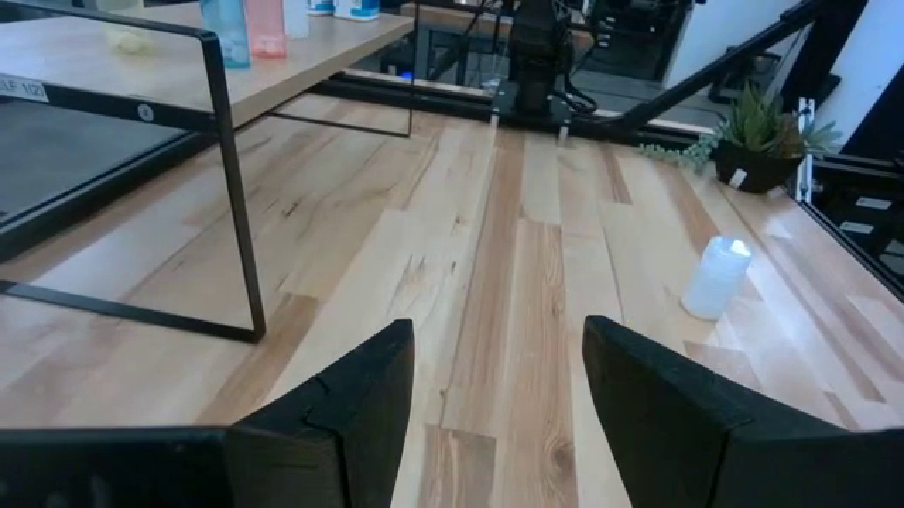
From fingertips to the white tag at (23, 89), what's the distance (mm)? 260
